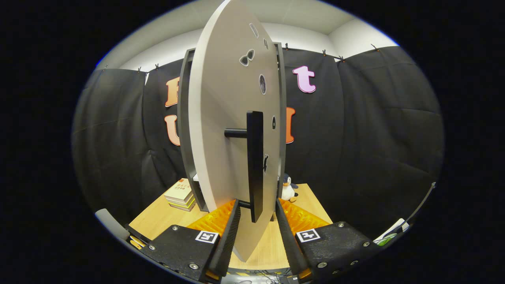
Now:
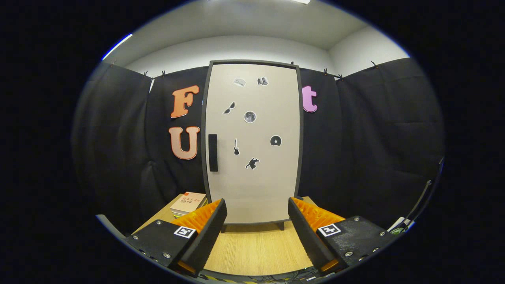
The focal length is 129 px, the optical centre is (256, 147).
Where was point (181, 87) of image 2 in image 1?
[173, 77]
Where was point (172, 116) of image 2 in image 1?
[166, 105]
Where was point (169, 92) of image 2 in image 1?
[163, 82]
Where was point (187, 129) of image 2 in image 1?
hidden
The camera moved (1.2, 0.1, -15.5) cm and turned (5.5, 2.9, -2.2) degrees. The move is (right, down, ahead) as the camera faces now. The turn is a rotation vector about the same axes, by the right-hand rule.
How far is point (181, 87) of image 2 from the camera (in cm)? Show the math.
Match in image 1: (173, 77)
Lens distortion: too large to triangulate
Depth by eye ≈ 82.1 cm
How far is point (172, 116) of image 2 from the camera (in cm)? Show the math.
Match in image 1: (166, 105)
Lens distortion: too large to triangulate
Depth by eye ≈ 84.7 cm
